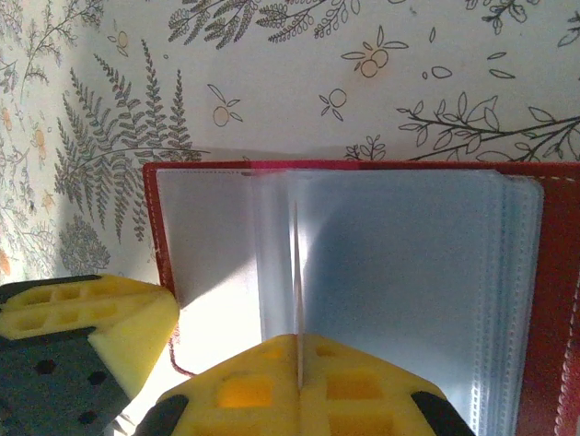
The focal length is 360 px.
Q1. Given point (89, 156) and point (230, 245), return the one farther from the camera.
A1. point (89, 156)

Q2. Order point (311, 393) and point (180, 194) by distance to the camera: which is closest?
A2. point (311, 393)

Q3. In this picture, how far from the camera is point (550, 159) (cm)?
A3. 8

